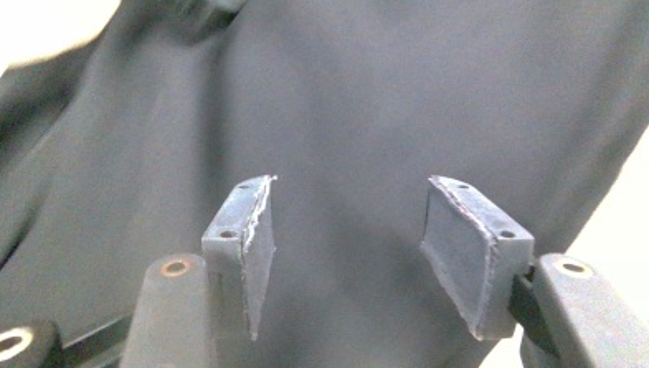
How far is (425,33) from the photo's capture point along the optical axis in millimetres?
199

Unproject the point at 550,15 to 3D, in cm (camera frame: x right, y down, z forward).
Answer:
(12.8, -9.5, 20.3)

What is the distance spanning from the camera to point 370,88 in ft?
0.63

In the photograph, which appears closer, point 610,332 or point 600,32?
point 610,332

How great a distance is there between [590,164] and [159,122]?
221 millimetres

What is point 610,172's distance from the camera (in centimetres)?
16.6

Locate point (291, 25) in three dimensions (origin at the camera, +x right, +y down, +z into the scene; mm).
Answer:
(-19, -93, 209)

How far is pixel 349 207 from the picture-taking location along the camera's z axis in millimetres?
179

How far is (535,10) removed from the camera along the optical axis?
0.20 meters

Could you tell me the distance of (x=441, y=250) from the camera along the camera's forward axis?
0.09m

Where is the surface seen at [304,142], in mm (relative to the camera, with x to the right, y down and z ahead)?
(-11, -22, 191)

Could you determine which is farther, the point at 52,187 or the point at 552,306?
the point at 52,187

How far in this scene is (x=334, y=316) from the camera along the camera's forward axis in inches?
6.57

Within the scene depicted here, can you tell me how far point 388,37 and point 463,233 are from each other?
152 mm

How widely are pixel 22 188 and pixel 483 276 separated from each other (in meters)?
0.24

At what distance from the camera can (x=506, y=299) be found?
0.233 feet

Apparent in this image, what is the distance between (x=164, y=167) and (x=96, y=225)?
0.05m

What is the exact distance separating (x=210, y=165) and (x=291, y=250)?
66 millimetres

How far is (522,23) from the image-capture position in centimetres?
20.3

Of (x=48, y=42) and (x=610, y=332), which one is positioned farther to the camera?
(x=48, y=42)

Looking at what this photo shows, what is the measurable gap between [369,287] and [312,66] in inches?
4.81
